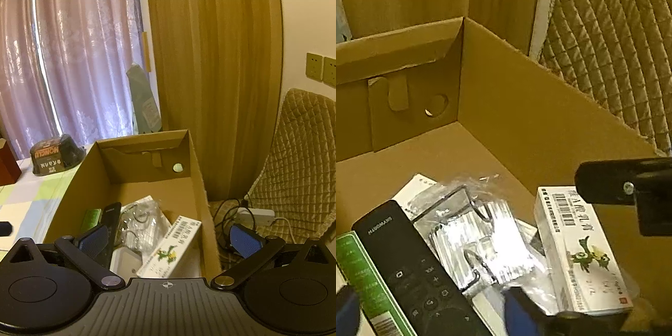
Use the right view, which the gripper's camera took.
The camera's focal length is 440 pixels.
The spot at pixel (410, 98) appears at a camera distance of 42.5 centimetres.
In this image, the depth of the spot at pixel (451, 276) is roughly 27.8 centimetres.
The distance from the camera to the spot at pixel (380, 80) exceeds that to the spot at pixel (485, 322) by 13.3 centimetres.
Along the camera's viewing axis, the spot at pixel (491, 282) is 28.5 centimetres out.
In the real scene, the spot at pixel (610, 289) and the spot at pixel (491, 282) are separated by 7.8 centimetres, point to point.
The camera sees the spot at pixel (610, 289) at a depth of 26.3 centimetres.
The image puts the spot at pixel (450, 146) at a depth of 45.7 centimetres.
